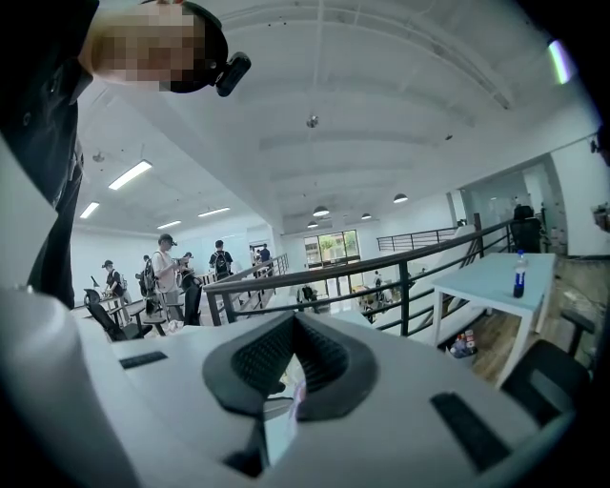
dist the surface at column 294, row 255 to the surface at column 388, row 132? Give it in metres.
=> My estimate is 6.214 metres.
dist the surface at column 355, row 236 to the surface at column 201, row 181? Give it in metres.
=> My estimate is 7.234 metres.
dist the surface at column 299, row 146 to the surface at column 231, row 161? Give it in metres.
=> My estimate is 2.353 metres.
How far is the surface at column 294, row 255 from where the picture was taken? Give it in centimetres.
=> Depth: 726.3 centimetres.
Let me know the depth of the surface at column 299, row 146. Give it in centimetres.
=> It's 320.0 centimetres away.
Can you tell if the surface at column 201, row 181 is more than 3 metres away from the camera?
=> yes
